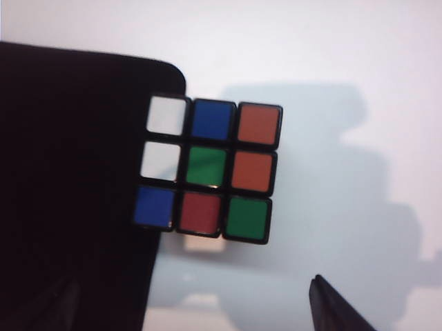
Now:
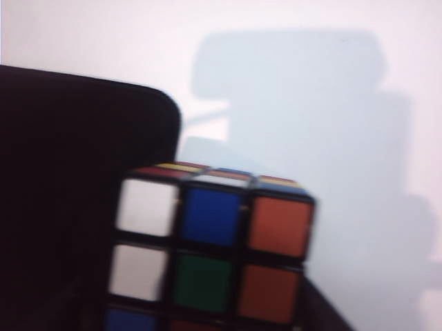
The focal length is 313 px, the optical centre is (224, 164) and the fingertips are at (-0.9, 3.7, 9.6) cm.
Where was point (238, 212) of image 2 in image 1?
[230, 115]
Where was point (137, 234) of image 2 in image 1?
[161, 134]
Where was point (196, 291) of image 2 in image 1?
[201, 172]
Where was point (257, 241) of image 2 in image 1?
[243, 135]
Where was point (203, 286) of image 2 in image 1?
[206, 168]
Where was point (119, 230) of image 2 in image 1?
[148, 132]
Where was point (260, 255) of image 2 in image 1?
[245, 145]
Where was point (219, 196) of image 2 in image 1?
[216, 106]
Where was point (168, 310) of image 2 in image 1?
[181, 187]
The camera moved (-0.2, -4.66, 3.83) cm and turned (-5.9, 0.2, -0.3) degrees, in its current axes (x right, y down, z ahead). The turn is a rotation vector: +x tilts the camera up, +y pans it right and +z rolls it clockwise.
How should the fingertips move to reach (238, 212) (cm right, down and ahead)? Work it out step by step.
Match in image 1: (230, 115)
Lens distortion: small
With the camera's turn undone = (230, 115) rotated by (5.9, -0.2, 0.3) degrees = (229, 81)
Parallax in y = 81 - 212 = -131 px
Pixels from centre = 81 - 164 = -83 px
Depth = (focal length * move down - pixels from centre * move ahead) / parallax = (313 * (-4.66) - (-83) * 3.83) / (-131) = (-1458.58 - (-317.89)) / (-131) = -1140.69 / (-131) = 8.7 cm
Right of the camera = (x - centre x) * depth / focal length = (238 - 224) * 8.7 / 313 = 0.4 cm
Down from the camera = (y - centre y) * depth / focal length = (212 - 164) * 8.7 / 313 = 1.3 cm
From the fingertips = (right, down, depth) - fingertips = (0.4, 1.3, 8.7) - (-0.9, 3.7, 9.6) = (1.3, -2.4, -0.9) cm
Between the fingers? no
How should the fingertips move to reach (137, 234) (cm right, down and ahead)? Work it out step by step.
Match in image 1: (161, 134)
Lens distortion: small
With the camera's turn undone = (161, 134) rotated by (5.9, -0.2, 0.3) degrees = (159, 101)
Parallax in y = 101 - 234 = -133 px
Pixels from centre = 101 - 164 = -63 px
Depth = (focal length * move down - pixels from centre * move ahead) / parallax = (313 * (-4.66) - (-63) * 3.83) / (-133) = (-1458.58 - (-241.29)) / (-133) = -1217.29 / (-133) = 9.2 cm
Right of the camera = (x - centre x) * depth / focal length = (137 - 224) * 9.2 / 313 = -2.6 cm
Down from the camera = (y - centre y) * depth / focal length = (234 - 164) * 9.2 / 313 = 2.1 cm
From the fingertips = (right, down, depth) - fingertips = (-2.6, 2.1, 9.2) - (-0.9, 3.7, 9.6) = (-1.7, -1.6, -0.4) cm
Between the fingers? maybe
